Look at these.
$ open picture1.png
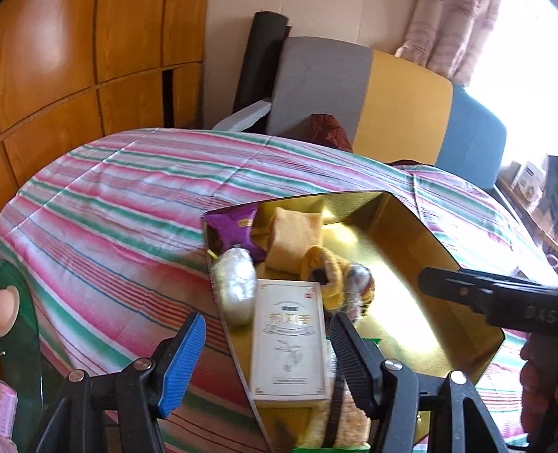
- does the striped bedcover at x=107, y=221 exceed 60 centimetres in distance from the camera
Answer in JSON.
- {"answer": false}
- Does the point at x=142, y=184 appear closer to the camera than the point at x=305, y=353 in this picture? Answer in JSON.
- {"answer": false}
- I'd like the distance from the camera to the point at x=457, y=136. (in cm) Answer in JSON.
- {"answer_cm": 79.7}
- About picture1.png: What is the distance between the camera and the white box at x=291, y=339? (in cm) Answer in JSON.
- {"answer_cm": 15.6}
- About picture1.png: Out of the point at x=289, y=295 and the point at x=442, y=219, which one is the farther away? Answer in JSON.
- {"answer": "point at x=442, y=219"}
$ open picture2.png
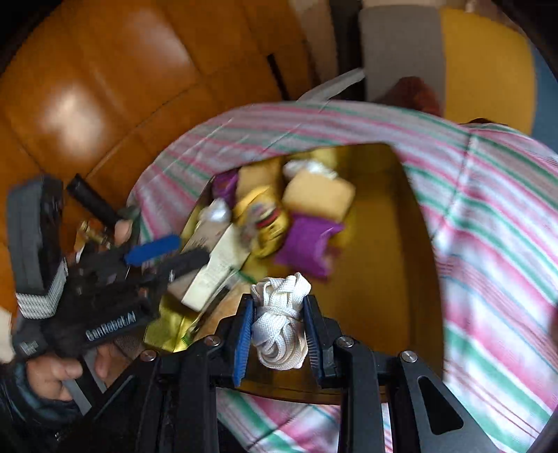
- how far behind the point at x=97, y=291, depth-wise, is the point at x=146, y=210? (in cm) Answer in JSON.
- {"answer_cm": 36.1}
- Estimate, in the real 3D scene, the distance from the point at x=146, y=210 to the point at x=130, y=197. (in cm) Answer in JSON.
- {"answer_cm": 25.0}
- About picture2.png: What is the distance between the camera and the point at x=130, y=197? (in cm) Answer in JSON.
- {"answer_cm": 60.2}
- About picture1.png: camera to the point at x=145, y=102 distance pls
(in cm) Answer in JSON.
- {"answer_cm": 83.5}
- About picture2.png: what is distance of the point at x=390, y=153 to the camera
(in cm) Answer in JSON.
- {"answer_cm": 23.0}
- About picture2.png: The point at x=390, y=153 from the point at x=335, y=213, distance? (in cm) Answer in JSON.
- {"answer_cm": 12.3}
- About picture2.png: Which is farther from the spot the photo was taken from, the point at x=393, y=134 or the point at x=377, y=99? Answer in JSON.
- {"answer": "point at x=377, y=99"}
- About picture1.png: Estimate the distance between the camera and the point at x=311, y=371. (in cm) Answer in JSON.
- {"answer_cm": 13.9}
